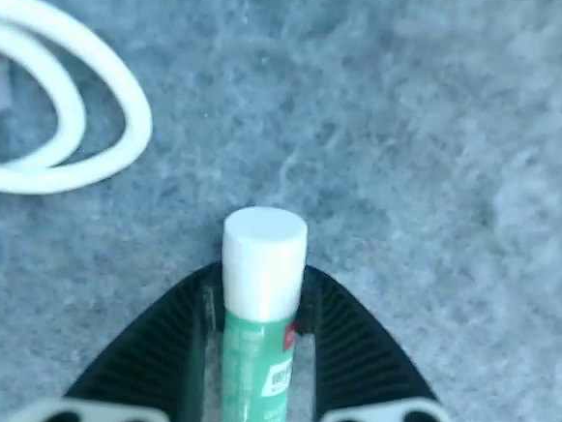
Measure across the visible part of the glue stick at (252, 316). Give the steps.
Physical size ≈ 1.8 cm
Endpoints: (225, 316), (294, 316)
Size in the image = 294 - 225 = 69 px
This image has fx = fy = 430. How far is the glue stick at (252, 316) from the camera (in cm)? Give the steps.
Distance = focal length * physical size / size in the image = 430 * 1.8 / 69 = 11.2 cm
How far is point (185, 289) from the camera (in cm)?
11.4
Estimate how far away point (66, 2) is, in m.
0.10
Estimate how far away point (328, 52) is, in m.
0.10
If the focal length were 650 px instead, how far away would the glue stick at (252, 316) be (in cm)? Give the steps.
Distance = focal length * physical size / size in the image = 650 * 1.8 / 69 = 17.0 cm
